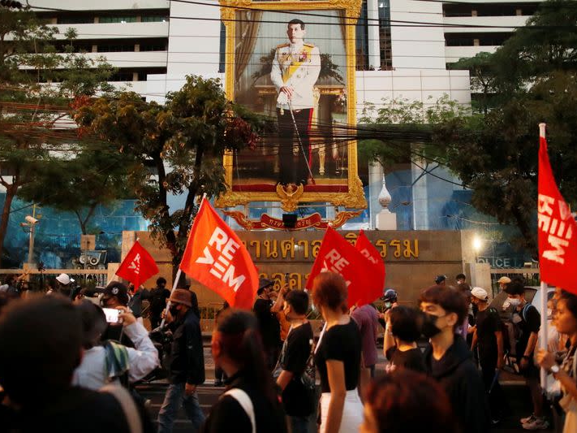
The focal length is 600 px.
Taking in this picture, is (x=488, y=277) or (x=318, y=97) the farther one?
(x=318, y=97)

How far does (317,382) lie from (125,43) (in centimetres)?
4780

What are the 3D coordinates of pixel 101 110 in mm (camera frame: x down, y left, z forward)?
(-2395, 4224, 13423)

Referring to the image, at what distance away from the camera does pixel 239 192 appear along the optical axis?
72.9 ft

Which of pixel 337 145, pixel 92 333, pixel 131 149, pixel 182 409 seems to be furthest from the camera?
pixel 337 145

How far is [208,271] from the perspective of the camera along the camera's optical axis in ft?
18.6

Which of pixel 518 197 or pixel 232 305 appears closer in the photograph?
pixel 232 305

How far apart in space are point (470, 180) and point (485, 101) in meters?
23.9

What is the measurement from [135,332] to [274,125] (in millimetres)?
16906

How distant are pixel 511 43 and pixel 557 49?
4.12 m

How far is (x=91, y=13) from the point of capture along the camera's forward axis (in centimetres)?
5041

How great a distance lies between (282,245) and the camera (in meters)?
18.3

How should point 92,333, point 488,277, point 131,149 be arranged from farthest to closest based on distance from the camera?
1. point 488,277
2. point 131,149
3. point 92,333

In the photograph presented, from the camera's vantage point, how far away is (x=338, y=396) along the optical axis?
12.4 ft

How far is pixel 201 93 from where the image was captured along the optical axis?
45.0 feet

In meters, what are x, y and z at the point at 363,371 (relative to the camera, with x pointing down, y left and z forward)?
(1.65, -0.79, 6.33)

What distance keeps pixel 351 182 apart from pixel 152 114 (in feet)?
34.5

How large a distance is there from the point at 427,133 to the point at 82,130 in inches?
440

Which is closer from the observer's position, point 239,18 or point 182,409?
point 182,409

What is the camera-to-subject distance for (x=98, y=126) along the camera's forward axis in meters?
13.3

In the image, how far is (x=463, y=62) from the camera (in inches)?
1708

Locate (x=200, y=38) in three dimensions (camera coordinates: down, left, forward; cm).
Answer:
(-1325, 653, 4439)

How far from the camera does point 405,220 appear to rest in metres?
39.5
